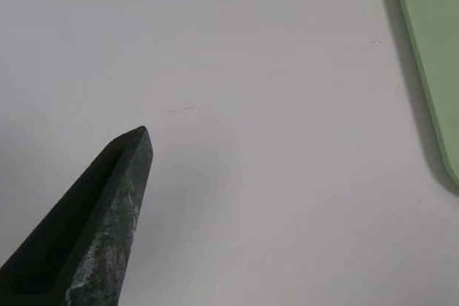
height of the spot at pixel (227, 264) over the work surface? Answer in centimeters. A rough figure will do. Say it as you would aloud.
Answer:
Zero centimetres.
